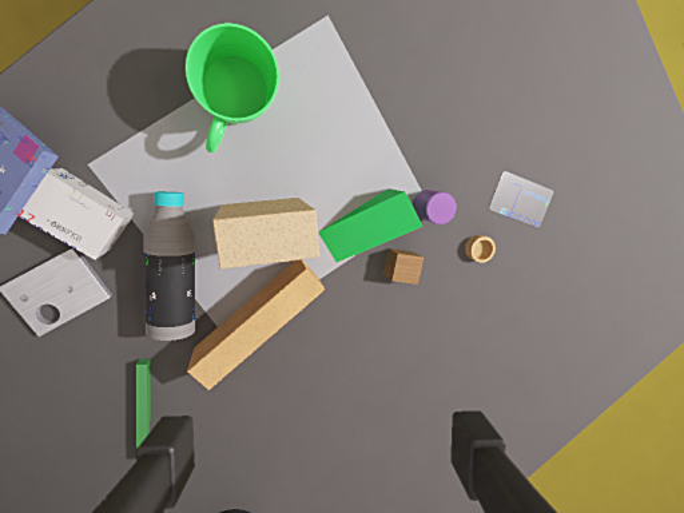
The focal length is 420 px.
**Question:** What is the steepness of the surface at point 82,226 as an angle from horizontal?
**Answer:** about 0 deg

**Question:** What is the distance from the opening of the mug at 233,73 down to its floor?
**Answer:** about 8.8 cm

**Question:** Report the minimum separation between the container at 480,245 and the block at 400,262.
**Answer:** about 7.5 cm

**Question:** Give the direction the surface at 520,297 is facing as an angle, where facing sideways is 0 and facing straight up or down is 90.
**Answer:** about 90 deg

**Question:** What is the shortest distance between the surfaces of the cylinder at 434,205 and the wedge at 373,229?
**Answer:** about 1.4 cm

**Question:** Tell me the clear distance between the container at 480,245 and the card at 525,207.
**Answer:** about 3.6 cm

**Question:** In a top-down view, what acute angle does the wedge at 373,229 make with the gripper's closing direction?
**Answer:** about 30 deg

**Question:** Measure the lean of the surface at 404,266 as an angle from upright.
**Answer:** about 89 deg

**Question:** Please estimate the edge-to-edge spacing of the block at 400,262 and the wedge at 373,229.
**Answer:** about 2.1 cm

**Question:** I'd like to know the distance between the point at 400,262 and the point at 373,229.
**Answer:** about 5.4 cm

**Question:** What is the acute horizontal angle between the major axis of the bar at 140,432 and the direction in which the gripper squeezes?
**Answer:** about 85 deg

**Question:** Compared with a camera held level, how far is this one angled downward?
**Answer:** about 72 deg

